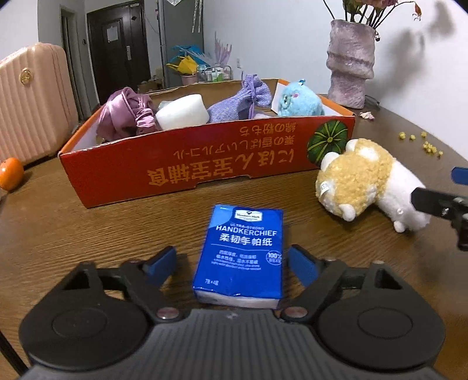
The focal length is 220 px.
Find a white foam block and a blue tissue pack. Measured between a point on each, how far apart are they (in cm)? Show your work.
White foam block: at (187, 111), depth ≈ 23.9 cm
Blue tissue pack: at (239, 264), depth ≈ 13.0 cm
Offset across the image ≈ 15.2 cm
Depth offset = 23.9 − 13.0 = 10.9 cm
Straight-line distance = √(offset across the image² + depth offset²) = √(15.2² + 10.9²) = 18.7 cm
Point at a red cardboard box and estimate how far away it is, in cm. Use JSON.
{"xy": [168, 161], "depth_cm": 19.8}
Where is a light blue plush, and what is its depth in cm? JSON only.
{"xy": [298, 100], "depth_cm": 27.0}
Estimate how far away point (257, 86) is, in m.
0.256
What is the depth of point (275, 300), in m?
0.114
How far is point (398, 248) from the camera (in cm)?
15.7
